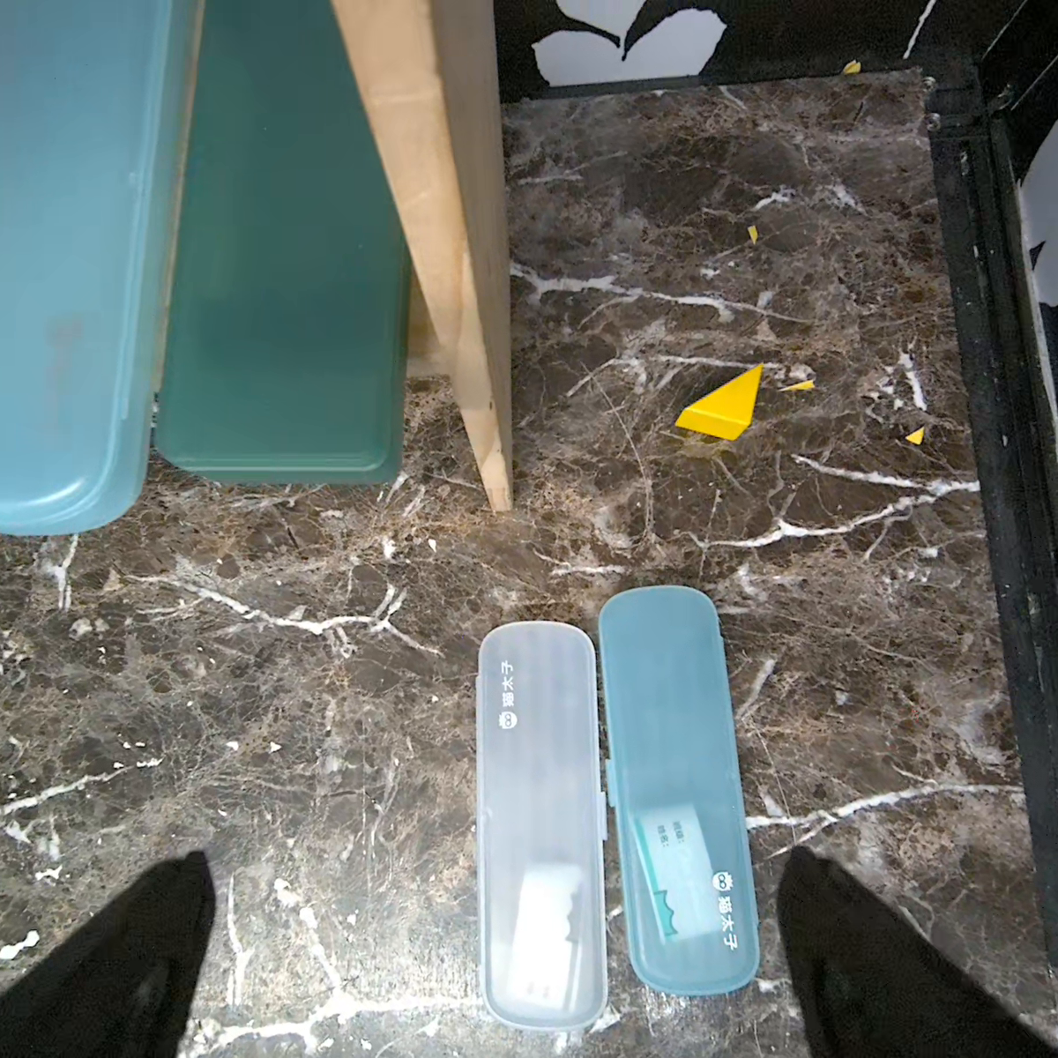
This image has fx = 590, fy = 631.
What width must the gripper clear to close on the teal case at (674, 784), in inches?
3.0

